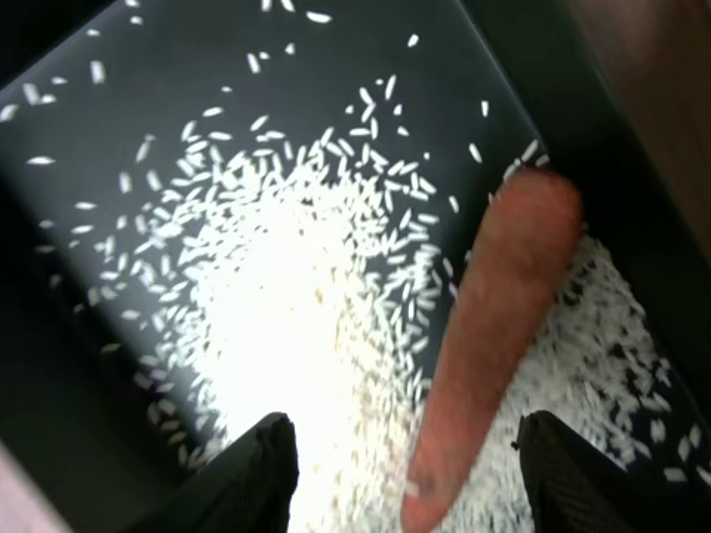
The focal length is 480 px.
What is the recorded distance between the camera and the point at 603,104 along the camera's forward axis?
11.2 centimetres

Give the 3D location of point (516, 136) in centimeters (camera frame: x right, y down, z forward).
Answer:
(5.1, -4.1, 14.7)

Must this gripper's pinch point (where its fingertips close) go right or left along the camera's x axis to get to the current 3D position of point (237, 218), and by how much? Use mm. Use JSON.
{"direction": "left", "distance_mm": 47}

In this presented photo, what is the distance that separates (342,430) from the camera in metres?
0.171

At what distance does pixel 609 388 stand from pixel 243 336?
0.415 feet

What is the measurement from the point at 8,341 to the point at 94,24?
0.104 metres

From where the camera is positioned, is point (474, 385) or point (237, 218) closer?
point (474, 385)

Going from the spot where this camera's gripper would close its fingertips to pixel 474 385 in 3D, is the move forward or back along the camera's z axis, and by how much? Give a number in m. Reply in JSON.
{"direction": "forward", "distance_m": 0.046}

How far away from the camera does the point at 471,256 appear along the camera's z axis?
14.0 cm

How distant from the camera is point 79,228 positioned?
0.173 metres

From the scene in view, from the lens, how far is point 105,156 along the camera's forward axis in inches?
6.58

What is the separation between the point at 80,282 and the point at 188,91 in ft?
0.250

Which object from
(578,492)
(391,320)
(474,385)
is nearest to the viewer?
(578,492)

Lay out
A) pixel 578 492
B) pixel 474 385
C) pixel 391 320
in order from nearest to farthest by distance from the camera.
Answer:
pixel 578 492 < pixel 474 385 < pixel 391 320

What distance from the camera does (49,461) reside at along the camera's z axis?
0.150m

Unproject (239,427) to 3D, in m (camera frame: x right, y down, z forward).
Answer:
(-0.041, 0.058, 0.176)

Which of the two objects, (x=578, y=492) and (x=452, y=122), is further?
(x=452, y=122)

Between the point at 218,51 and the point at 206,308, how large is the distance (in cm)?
8.4

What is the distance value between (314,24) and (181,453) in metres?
0.155

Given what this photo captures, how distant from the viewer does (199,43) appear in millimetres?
156

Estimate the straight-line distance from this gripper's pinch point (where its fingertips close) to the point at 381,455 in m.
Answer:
0.082

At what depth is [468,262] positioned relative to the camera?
14.0cm

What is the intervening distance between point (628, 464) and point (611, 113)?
4.78 inches

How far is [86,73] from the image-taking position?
0.535 ft

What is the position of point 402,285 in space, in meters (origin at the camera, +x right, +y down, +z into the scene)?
(0.016, 0.006, 0.159)

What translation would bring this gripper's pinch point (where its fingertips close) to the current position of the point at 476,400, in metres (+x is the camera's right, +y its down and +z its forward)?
(0.028, 0.007, 0.048)

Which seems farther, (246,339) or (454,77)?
(246,339)
